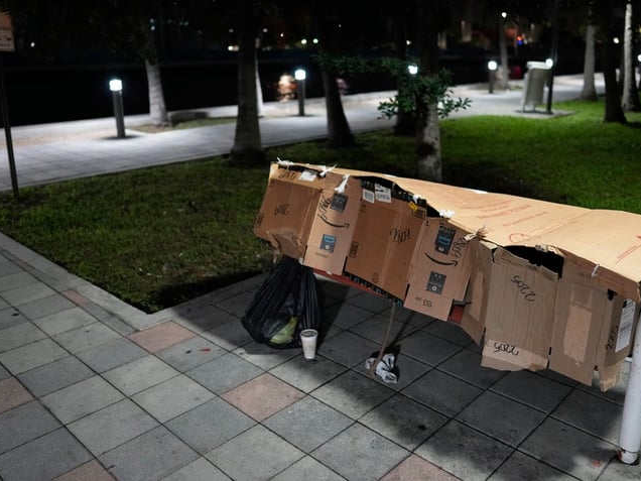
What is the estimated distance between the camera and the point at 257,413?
4.39 meters

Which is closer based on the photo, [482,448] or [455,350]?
[482,448]

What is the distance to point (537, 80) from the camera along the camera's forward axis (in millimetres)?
20021

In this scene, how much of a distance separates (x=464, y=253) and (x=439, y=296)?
0.33 m

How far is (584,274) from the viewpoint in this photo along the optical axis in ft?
11.2

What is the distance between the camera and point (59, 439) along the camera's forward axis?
4.19 metres

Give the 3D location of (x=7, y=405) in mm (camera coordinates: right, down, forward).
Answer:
(-2269, 1200, 4611)

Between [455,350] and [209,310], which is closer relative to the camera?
[455,350]

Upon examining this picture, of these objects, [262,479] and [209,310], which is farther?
[209,310]

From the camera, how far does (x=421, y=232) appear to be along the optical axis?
166 inches

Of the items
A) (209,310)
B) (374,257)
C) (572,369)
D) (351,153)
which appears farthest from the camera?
(351,153)

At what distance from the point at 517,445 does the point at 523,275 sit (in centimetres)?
114

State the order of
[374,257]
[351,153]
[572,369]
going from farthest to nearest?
1. [351,153]
2. [374,257]
3. [572,369]

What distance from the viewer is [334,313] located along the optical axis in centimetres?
604

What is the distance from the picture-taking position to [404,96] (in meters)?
8.69

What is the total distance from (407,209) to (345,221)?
1.74 feet

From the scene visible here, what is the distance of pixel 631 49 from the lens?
18688 millimetres

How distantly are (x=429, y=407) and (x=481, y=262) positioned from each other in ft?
3.88

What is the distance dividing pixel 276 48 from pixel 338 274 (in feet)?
205

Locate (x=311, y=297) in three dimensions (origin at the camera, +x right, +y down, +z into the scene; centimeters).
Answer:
(-7, 48, 527)

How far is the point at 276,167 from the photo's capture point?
527 cm

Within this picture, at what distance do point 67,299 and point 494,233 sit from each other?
4661 mm

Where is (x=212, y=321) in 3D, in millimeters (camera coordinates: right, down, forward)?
(-1021, 762, 5937)
